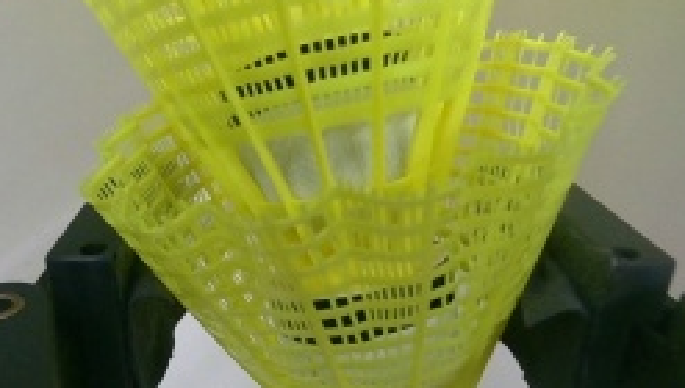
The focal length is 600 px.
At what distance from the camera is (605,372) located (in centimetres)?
8.5

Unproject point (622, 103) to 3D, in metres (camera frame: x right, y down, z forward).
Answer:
(0.093, -0.030, 0.212)

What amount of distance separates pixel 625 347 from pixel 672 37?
17.2 centimetres

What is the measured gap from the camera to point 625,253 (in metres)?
0.09

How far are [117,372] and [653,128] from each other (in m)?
0.19

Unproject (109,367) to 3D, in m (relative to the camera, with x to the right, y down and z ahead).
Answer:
(-0.033, 0.024, 0.081)

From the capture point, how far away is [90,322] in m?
0.08

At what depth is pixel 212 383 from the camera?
0.19 meters

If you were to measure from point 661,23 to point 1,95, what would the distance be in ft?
0.77

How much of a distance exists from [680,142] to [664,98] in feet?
0.05

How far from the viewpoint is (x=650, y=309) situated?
0.08 metres

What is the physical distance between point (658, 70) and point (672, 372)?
0.546 feet

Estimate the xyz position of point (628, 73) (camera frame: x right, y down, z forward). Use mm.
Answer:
(96, -41, 216)

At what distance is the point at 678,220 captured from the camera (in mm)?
200

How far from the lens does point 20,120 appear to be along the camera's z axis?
20.4 centimetres

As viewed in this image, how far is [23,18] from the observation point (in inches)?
8.48

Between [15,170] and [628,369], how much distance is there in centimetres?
19.5

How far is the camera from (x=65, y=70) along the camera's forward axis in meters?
0.21
